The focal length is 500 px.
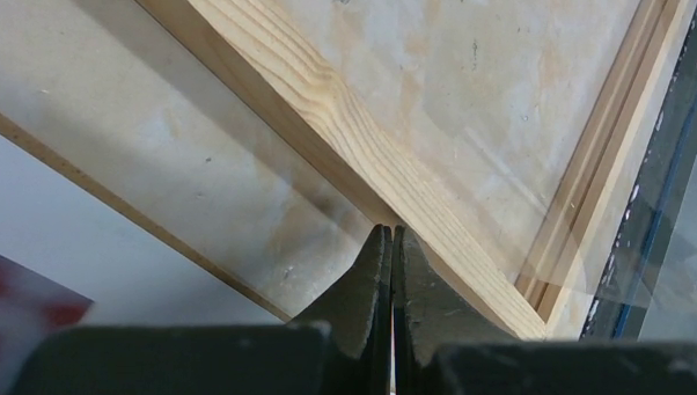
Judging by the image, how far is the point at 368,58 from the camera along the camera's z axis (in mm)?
153

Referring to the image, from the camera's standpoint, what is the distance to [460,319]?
8.2 centimetres

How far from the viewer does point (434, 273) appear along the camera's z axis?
10.6 cm

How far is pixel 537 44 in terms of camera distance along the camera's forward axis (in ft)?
0.72

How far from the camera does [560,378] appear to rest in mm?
31

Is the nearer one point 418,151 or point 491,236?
point 418,151

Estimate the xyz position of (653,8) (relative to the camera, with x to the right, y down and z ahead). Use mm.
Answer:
(199, -123, 302)

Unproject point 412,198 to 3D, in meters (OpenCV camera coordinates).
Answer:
(0.019, 0.000, 0.149)

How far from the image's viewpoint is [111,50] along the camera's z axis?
4.12 inches

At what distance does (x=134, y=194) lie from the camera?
11.4 cm

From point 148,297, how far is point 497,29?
160 millimetres

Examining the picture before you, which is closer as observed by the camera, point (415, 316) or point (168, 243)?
point (415, 316)

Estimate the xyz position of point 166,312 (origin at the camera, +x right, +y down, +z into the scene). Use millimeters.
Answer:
(-41, 26, 120)

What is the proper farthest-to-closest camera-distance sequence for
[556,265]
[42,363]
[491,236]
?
[556,265], [491,236], [42,363]

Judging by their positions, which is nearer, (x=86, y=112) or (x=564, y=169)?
(x=86, y=112)

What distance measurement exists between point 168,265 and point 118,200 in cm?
1.8

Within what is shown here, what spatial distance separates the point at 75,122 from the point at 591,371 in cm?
10.3

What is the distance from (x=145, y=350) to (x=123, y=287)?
0.09 m

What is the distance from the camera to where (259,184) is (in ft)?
0.44

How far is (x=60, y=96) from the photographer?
10.0 cm

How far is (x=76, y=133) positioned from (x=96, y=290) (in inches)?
1.26

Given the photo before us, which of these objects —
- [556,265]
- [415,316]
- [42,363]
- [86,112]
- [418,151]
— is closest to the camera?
[42,363]

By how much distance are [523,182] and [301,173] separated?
135 millimetres
